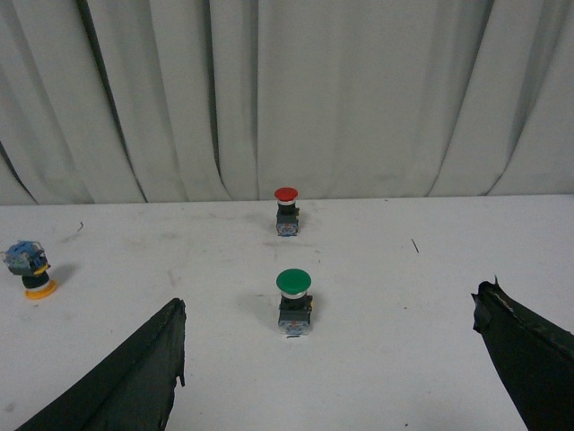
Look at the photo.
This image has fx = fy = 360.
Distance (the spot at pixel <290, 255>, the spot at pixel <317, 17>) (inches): 14.1
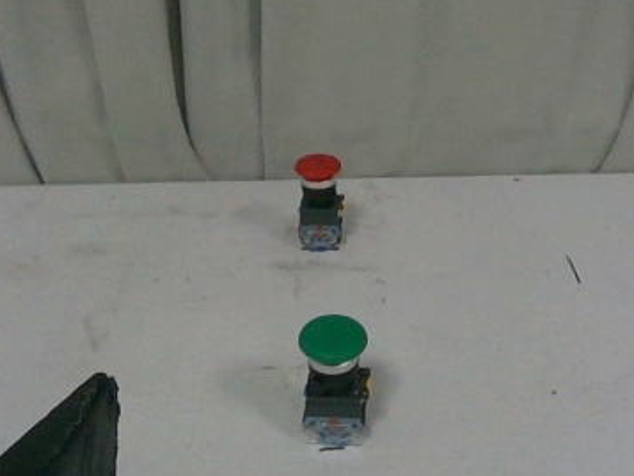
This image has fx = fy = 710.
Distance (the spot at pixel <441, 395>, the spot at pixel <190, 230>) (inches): 11.5
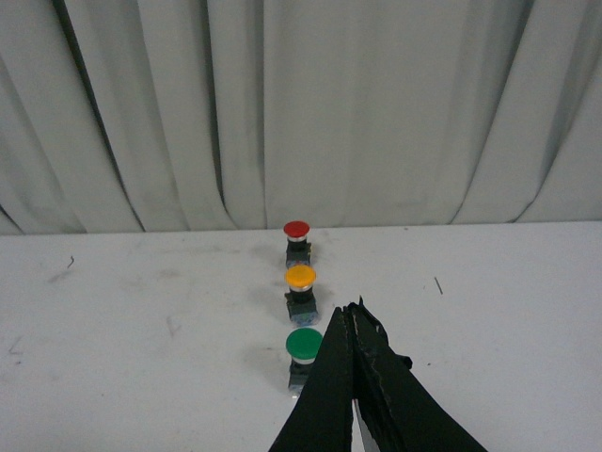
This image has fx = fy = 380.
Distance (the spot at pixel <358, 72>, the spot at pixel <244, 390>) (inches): 17.0
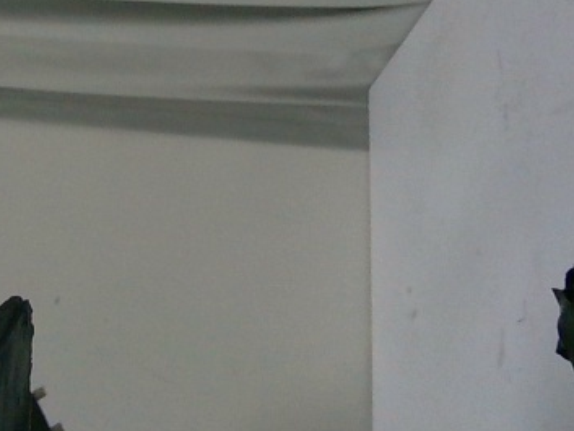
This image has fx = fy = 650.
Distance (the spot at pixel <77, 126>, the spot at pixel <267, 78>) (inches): 10.4
